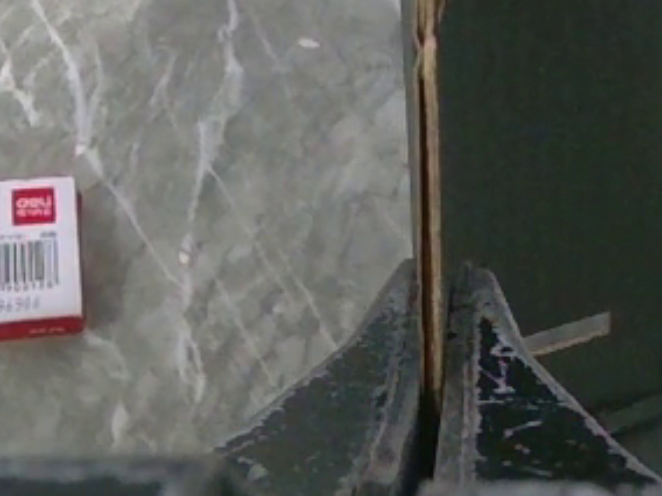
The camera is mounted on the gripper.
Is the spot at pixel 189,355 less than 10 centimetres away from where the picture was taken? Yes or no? no
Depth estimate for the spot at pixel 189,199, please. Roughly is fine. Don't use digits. twenty-nine centimetres
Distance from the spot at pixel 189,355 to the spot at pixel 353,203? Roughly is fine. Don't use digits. six centimetres
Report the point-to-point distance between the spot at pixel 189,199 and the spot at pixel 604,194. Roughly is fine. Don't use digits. twelve centimetres
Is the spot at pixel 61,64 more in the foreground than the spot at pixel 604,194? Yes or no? no
